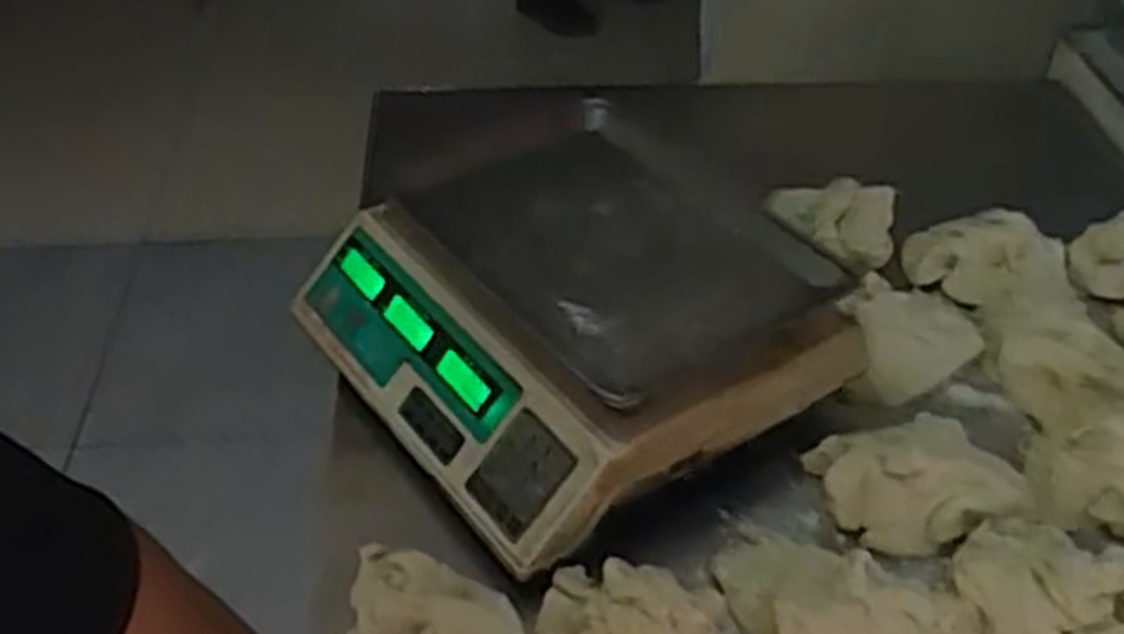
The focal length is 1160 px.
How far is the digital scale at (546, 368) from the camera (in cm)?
90.1
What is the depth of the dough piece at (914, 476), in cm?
82.6
